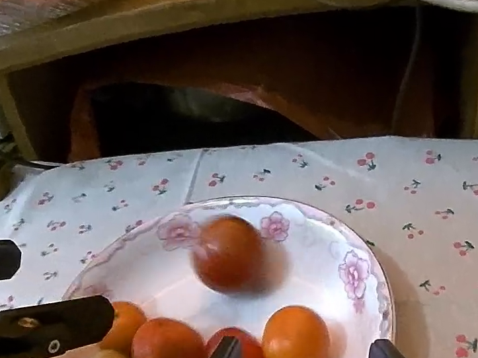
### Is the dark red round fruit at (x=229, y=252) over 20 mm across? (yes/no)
yes

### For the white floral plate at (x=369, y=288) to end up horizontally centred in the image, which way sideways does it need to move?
left

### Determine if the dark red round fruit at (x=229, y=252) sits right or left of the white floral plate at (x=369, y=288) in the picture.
left

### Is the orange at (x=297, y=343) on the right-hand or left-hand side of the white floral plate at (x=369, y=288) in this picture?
left

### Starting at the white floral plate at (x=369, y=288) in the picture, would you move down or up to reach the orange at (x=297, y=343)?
down

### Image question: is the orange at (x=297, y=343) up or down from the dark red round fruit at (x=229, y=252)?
down

